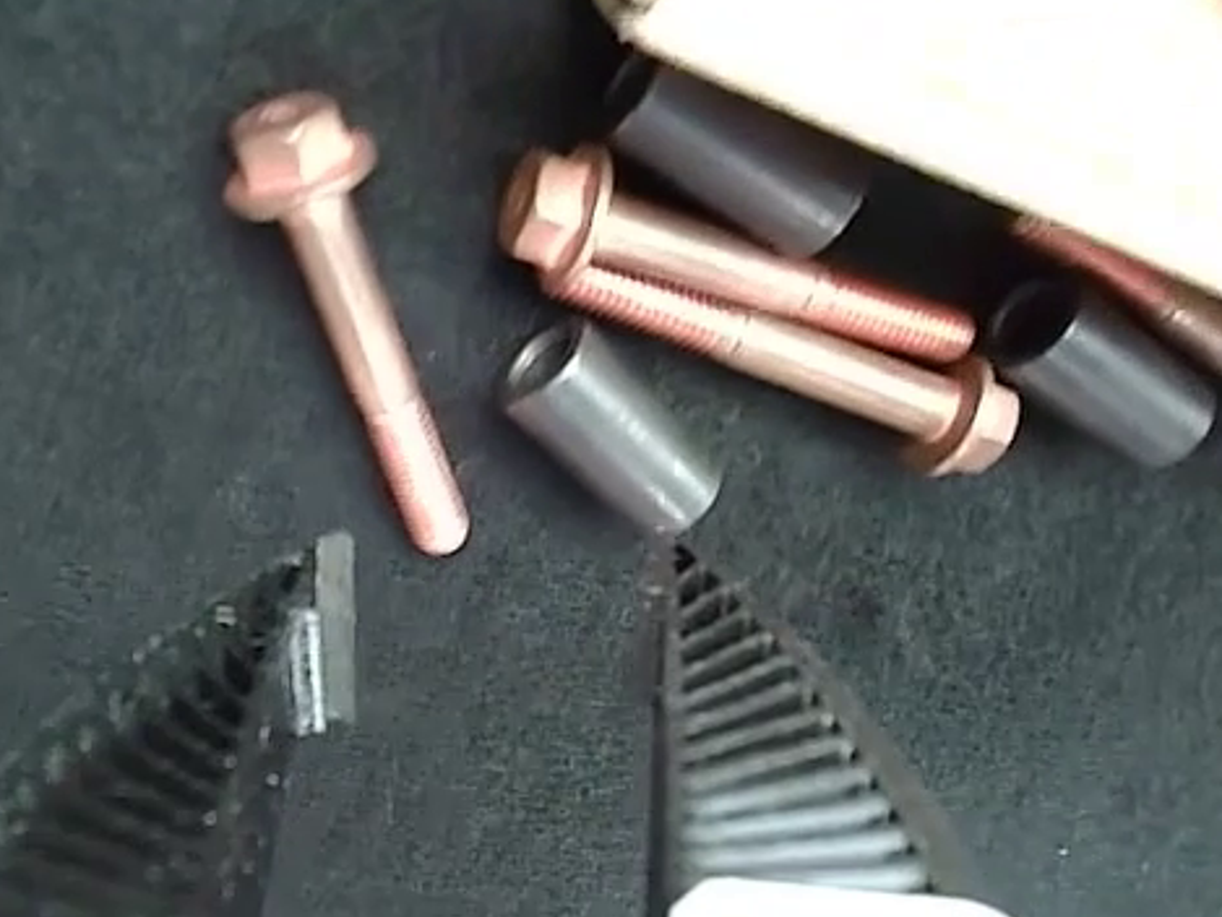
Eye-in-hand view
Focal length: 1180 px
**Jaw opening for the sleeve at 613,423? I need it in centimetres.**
It's about 1.6cm across.

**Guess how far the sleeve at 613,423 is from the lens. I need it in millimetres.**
Estimated at 168mm.

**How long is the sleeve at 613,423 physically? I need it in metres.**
0.037m or so.

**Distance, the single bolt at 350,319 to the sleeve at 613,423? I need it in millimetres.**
40mm

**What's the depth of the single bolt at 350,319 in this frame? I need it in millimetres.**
The camera is 162mm from the single bolt at 350,319.

